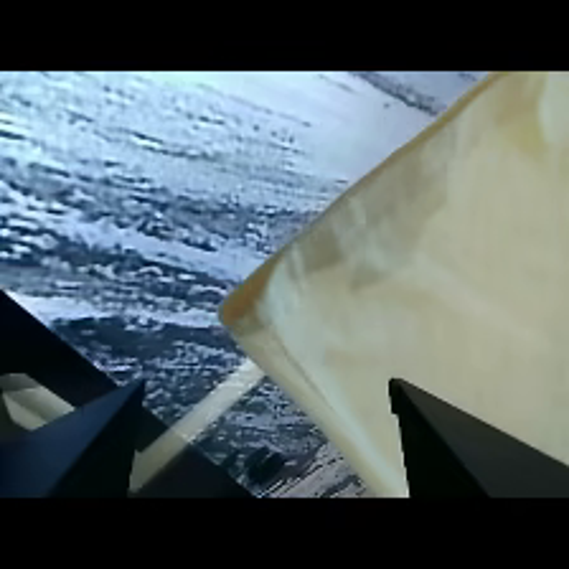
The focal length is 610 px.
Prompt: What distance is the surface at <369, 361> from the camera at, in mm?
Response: 288

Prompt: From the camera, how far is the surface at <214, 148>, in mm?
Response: 202

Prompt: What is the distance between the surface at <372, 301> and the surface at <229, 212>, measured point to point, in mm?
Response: 90

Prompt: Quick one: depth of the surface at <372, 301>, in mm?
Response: 275

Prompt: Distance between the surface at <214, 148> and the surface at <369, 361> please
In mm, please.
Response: 135

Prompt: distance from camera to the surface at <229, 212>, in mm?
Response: 216

